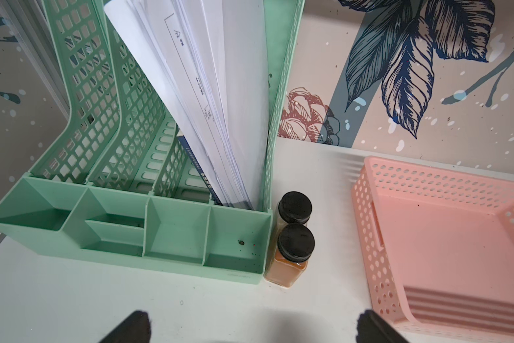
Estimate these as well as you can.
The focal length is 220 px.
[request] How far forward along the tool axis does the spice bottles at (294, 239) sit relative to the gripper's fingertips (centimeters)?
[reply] 14.8 centimeters
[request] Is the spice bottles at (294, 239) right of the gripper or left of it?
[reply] right
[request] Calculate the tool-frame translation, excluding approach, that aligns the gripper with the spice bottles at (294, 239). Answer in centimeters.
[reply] right: 4.8 centimeters and down: 7.6 centimeters
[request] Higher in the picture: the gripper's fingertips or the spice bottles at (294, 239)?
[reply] the spice bottles at (294, 239)
